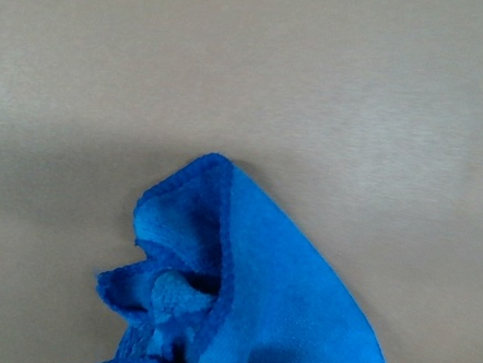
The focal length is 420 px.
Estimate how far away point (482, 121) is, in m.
0.166
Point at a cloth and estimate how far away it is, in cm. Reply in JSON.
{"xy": [232, 291], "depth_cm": 14.1}
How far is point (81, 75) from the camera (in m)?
0.162
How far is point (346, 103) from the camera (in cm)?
16.4
